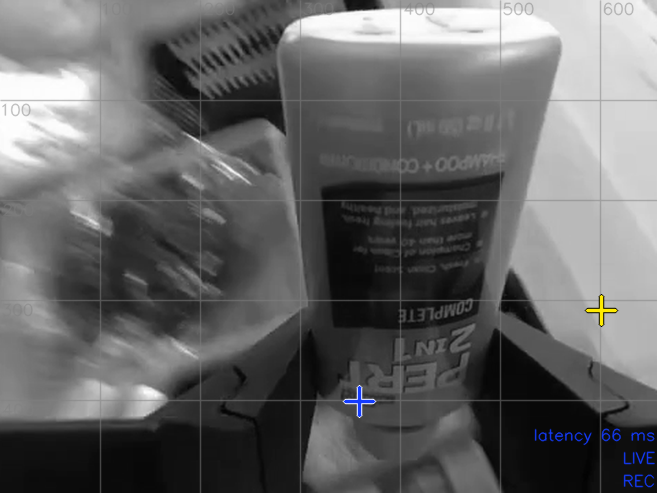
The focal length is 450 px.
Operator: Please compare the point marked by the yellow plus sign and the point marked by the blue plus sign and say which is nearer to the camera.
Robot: the point marked by the blue plus sign
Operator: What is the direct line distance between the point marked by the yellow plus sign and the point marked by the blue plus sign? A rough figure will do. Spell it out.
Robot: eighteen centimetres
